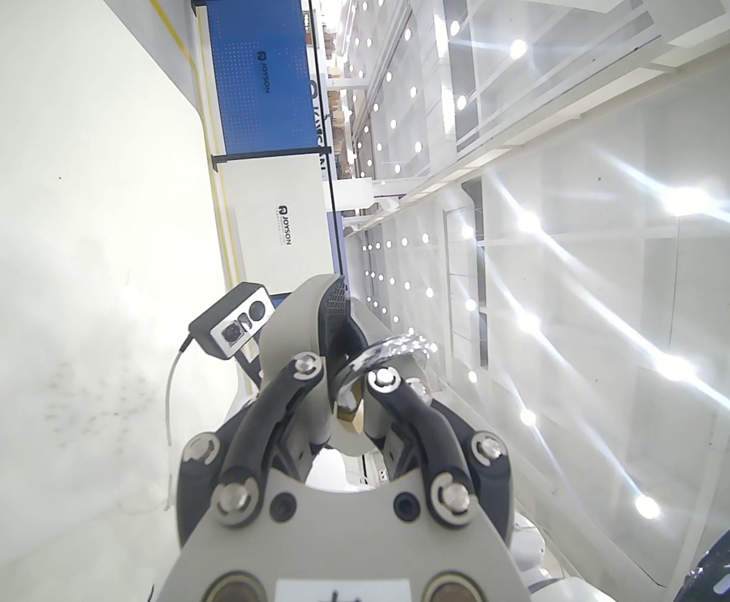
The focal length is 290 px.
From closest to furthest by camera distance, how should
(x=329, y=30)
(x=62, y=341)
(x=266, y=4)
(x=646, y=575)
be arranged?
(x=62, y=341) → (x=266, y=4) → (x=646, y=575) → (x=329, y=30)

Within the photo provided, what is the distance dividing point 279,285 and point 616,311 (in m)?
4.41

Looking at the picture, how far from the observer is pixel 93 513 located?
7.94 inches

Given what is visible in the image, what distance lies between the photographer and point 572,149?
4074mm

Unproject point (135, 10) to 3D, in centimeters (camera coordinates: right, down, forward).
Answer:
(-133.2, -170.0, 148.1)

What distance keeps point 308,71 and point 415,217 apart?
4830mm

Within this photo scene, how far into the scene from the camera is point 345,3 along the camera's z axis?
680.2 cm

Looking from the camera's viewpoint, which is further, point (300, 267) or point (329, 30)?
point (329, 30)

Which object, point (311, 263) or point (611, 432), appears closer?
point (311, 263)

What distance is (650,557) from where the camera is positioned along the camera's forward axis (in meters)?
3.74

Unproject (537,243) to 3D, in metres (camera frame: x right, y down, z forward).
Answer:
(2.767, -0.927, 4.745)

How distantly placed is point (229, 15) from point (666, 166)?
480.3cm

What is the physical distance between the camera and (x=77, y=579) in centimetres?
17.3

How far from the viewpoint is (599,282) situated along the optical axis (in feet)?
13.35

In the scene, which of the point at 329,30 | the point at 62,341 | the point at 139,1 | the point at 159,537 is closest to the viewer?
the point at 62,341

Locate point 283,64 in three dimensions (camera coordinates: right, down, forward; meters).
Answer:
(-0.727, -2.125, 2.526)

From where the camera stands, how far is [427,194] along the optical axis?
661.6 centimetres

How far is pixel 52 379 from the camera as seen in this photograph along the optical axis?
18.2cm

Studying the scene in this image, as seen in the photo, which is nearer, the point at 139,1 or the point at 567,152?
the point at 139,1

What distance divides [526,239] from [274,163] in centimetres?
415.6

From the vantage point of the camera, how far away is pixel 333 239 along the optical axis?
2.89 m

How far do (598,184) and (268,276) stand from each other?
441.1 centimetres

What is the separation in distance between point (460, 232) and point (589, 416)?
387.4cm
